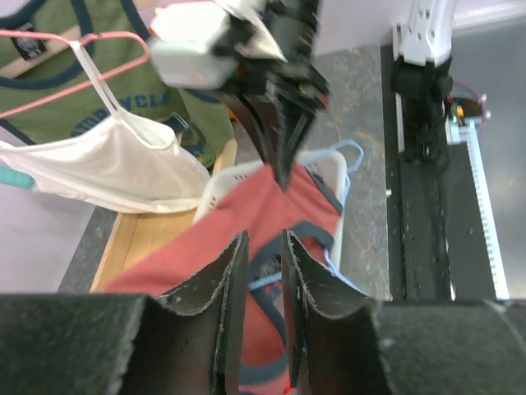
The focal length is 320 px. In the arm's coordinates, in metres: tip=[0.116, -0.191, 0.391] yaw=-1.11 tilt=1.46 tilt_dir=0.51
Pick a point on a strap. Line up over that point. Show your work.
Strap: at (92, 72)
Spot straight below the gripper: (367, 349)
Error right in the picture ≈ -0.220 m
Error up in the picture ≈ 0.254 m
Picture right, in the arm's axes = (cos(yaw), sin(yaw)) = (cos(-1.11), sin(-1.11)) = (0.445, -0.896)
Picture up, in the arm's axes = (-sin(yaw), cos(yaw)) = (0.896, 0.445)
Move = error right × picture right + error up × picture up = -0.220 × (0.445, -0.896) + 0.254 × (0.896, 0.445) = (0.130, 0.310) m
Target = tip + move = (0.116, -0.191) + (0.130, 0.310) = (0.246, 0.119) m
Length of the move = √(0.130² + 0.310²) = 0.336 m
Lined up before moving (within 0.02 m)? 0.336 ≥ 0.02, so no
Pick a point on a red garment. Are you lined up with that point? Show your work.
Red garment: at (258, 207)
Spot straight below the gripper: (367, 349)
Error right in the picture ≈ -0.054 m
Error up in the picture ≈ 0.095 m
Picture right, in the arm's axes = (cos(yaw), sin(yaw)) = (cos(-1.11), sin(-1.11)) = (0.445, -0.896)
Picture up, in the arm's axes = (-sin(yaw), cos(yaw)) = (0.896, 0.445)
Move = error right × picture right + error up × picture up = -0.054 × (0.445, -0.896) + 0.095 × (0.896, 0.445) = (0.061, 0.091) m
Target = tip + move = (0.116, -0.191) + (0.061, 0.091) = (0.177, -0.100) m
Length of the move = √(0.061² + 0.091²) = 0.110 m
Lined up (within 0.02 m)? 0.110 ≥ 0.02, so no
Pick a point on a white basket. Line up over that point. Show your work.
White basket: at (331, 166)
Spot straight below the gripper: (367, 349)
Error right in the picture ≈ -0.004 m
Error up in the picture ≈ 0.260 m
Picture right, in the arm's axes = (cos(yaw), sin(yaw)) = (cos(-1.11), sin(-1.11)) = (0.445, -0.896)
Picture up, in the arm's axes = (-sin(yaw), cos(yaw)) = (0.896, 0.445)
Move = error right × picture right + error up × picture up = -0.004 × (0.445, -0.896) + 0.260 × (0.896, 0.445) = (0.231, 0.119) m
Target = tip + move = (0.116, -0.191) + (0.231, 0.119) = (0.347, -0.072) m
Length of the move = √(0.231² + 0.119²) = 0.260 m
Lined up before moving (within 0.02 m)? 0.260 ≥ 0.02, so no
